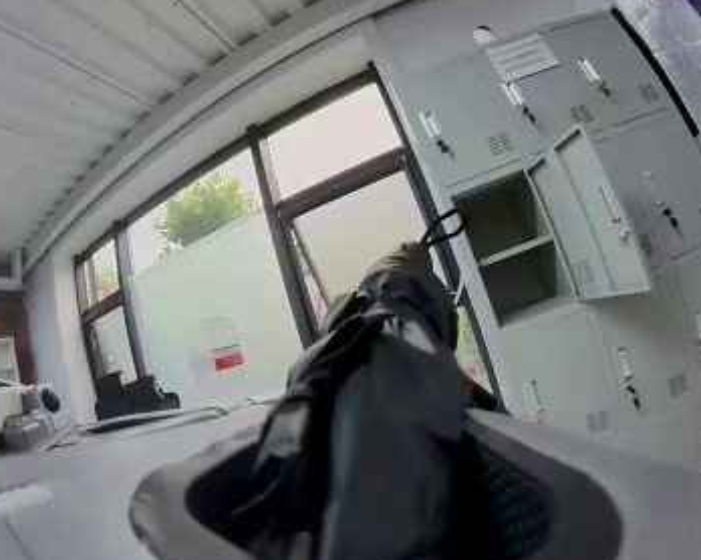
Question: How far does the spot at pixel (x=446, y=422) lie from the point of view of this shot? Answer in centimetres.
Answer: 9.2 centimetres

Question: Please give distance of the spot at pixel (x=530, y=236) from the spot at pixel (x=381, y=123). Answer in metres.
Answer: 1.202 metres

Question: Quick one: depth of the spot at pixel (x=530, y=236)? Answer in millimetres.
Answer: 1056 millimetres

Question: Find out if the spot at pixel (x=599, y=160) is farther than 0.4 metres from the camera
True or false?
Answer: true

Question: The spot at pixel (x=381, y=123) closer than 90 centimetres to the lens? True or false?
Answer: false

